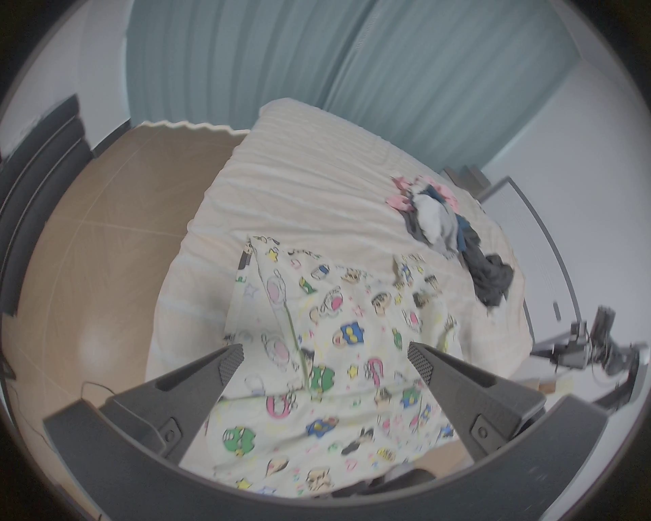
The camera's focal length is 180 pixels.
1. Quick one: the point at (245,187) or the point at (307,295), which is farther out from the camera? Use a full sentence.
Of the point at (307,295) and the point at (245,187), the camera is farther from the point at (245,187).
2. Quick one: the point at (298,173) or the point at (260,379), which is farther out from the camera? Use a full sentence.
Of the point at (260,379) and the point at (298,173), the camera is farther from the point at (298,173).
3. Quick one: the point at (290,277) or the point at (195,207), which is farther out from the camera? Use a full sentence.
Of the point at (195,207) and the point at (290,277), the camera is farther from the point at (195,207).
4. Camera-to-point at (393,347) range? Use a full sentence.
Seen from the camera, the point at (393,347) lies at a depth of 31 cm.
